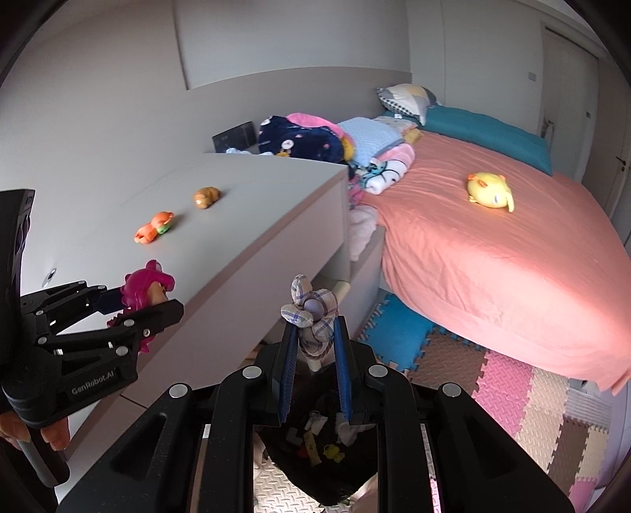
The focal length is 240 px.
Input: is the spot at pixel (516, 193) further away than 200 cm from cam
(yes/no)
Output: No
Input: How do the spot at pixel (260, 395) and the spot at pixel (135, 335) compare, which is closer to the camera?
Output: The spot at pixel (260, 395)
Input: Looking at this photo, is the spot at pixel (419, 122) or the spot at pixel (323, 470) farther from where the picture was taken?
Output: The spot at pixel (419, 122)
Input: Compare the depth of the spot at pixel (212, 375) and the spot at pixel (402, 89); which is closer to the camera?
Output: The spot at pixel (212, 375)
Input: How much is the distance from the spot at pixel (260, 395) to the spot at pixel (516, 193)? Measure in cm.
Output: 130 cm
